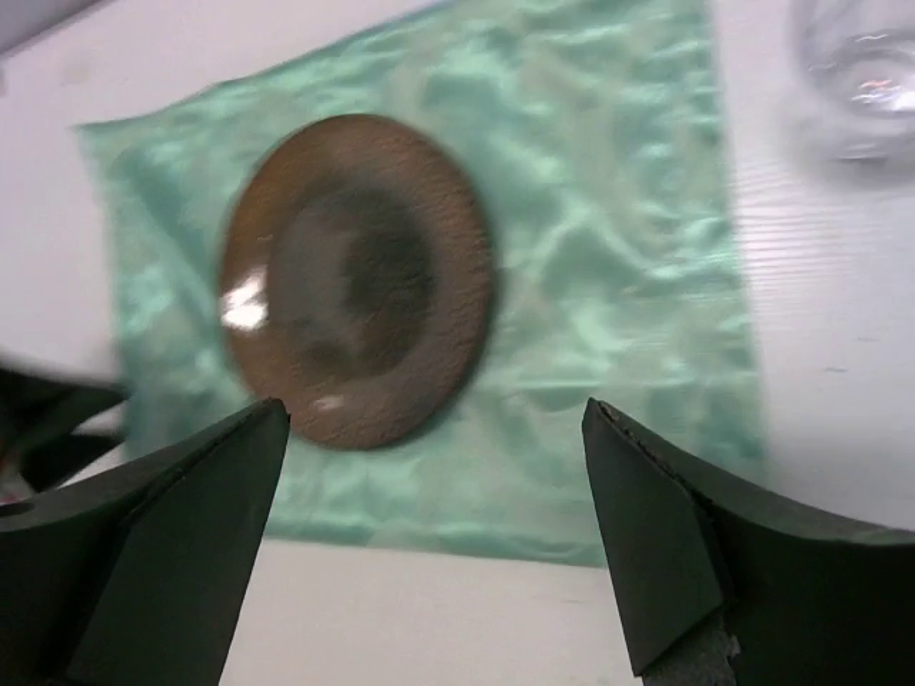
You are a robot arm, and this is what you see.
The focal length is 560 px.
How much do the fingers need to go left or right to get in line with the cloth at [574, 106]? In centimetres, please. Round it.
Right by 8cm
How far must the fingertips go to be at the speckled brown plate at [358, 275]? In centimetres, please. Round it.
29cm
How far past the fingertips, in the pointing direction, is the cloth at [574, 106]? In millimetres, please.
259mm
